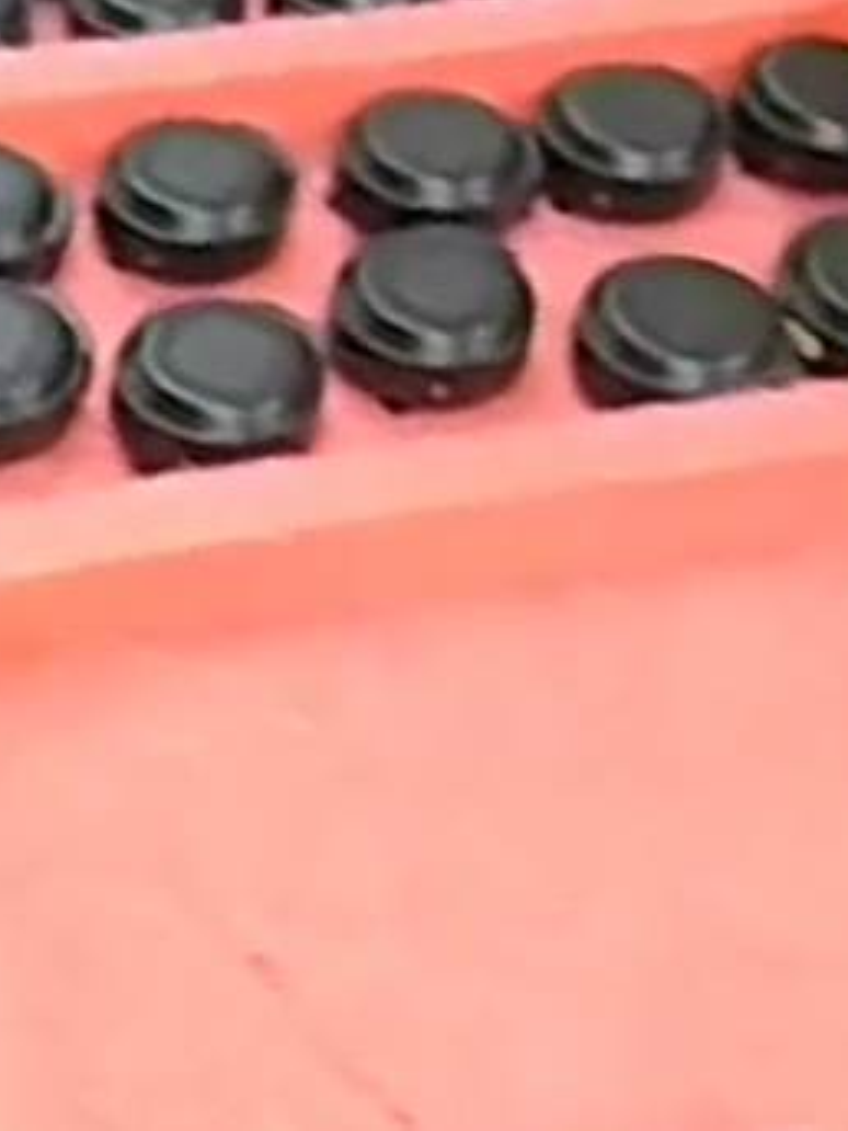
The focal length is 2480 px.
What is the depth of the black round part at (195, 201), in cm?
37.9
